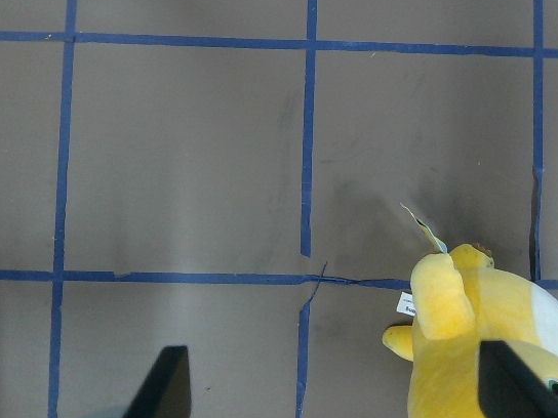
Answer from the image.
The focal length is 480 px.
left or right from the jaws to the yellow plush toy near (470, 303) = right
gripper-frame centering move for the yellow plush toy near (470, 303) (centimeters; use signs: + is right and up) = 12, -5
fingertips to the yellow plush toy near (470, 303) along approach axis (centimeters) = 20
